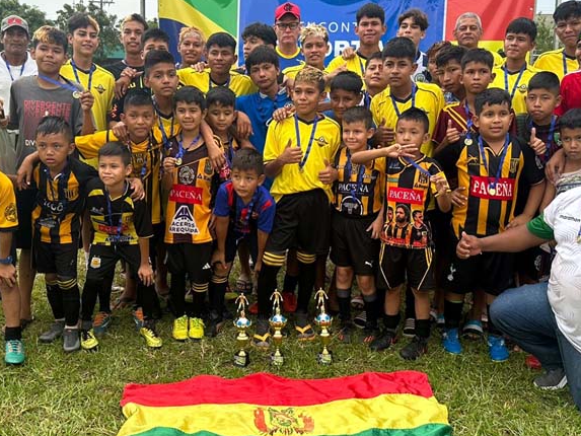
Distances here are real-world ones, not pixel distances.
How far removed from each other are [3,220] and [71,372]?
1087mm

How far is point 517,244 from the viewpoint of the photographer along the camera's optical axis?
3.81m

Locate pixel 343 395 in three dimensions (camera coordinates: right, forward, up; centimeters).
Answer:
(31, 353, -107)

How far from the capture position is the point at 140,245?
406cm

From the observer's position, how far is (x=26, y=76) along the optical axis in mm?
4230

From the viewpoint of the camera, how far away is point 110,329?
4337 millimetres

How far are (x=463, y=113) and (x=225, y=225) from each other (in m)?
1.91

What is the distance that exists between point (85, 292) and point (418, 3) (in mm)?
5729

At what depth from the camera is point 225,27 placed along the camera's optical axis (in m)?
7.48

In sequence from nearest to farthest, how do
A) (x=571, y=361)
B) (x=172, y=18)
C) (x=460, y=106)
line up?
(x=571, y=361) < (x=460, y=106) < (x=172, y=18)

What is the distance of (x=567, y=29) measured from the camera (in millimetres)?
4822

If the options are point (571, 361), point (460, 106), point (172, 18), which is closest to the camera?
point (571, 361)

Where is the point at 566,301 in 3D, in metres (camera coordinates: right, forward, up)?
(1.61, 3.52, -0.49)

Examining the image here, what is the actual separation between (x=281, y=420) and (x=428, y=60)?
362 cm

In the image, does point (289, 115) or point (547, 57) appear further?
point (547, 57)

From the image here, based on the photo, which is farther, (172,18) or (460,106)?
(172,18)

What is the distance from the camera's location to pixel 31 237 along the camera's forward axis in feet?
13.3

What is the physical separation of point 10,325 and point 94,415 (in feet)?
3.38

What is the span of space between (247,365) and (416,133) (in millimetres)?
1917

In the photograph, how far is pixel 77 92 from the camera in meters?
4.08

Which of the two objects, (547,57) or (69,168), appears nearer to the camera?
(69,168)

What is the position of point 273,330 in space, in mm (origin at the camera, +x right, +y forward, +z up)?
(-136, 4303, -832)

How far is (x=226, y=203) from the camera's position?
13.7ft
